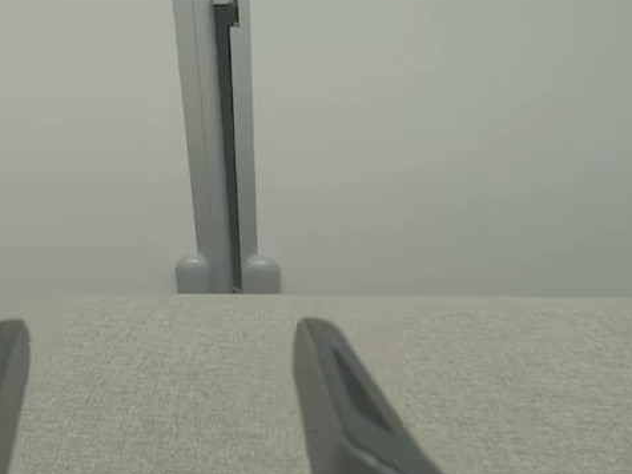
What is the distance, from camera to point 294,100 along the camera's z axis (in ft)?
2.046

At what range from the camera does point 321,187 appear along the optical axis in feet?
2.164

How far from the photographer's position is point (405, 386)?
11.18 inches

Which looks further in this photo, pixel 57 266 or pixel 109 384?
pixel 57 266

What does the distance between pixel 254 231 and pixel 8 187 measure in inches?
10.49

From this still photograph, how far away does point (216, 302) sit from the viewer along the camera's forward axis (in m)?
0.361

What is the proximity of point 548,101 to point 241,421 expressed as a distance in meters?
0.471

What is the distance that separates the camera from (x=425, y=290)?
70.5 cm

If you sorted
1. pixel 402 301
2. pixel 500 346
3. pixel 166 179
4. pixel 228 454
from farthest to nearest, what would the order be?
pixel 166 179 → pixel 402 301 → pixel 500 346 → pixel 228 454

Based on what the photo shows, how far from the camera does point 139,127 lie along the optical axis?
63.2 cm

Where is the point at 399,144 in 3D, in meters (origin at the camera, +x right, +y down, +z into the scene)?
(0.072, -0.083, 0.642)

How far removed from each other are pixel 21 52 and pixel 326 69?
287 mm

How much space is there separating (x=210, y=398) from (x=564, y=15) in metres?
0.472

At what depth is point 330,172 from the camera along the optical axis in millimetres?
654

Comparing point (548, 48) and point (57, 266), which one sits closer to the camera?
point (548, 48)

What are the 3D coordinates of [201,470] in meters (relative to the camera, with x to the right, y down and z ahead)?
(-0.039, 0.082, 0.225)

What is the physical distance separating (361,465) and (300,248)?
61.0 cm

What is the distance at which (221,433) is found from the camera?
9.64 inches

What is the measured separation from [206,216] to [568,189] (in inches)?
12.99

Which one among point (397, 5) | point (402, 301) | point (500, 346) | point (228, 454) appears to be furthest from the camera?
point (397, 5)

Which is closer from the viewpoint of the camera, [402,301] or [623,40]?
[402,301]

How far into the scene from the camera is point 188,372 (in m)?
0.286

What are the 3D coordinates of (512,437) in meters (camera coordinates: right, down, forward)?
(0.068, 0.072, 0.255)
